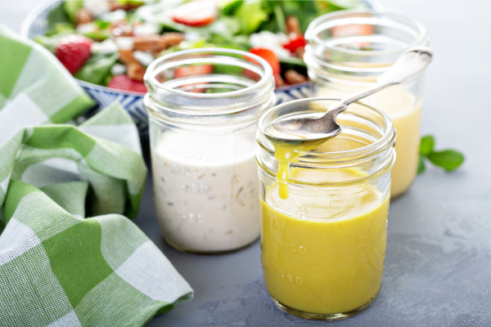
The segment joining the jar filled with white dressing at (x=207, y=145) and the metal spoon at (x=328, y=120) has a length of 86 millimeters.
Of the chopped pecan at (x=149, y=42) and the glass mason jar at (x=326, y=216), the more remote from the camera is the chopped pecan.
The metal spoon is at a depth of 412 millimeters.
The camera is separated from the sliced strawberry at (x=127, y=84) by 573 millimeters.
